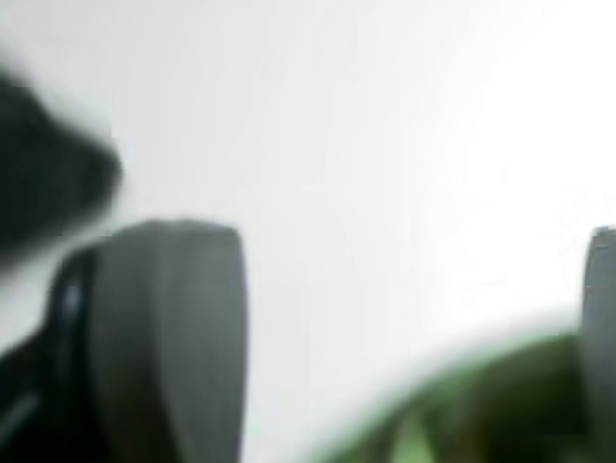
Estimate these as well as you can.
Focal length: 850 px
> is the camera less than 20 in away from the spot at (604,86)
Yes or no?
Yes.
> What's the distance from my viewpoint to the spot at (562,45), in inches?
11.4 in.
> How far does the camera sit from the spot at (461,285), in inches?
9.9 in.
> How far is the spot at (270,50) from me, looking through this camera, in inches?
12.4 in.
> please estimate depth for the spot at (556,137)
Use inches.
10.7 in.
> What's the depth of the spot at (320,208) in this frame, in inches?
10.9 in.
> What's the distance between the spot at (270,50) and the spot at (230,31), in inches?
0.7 in.
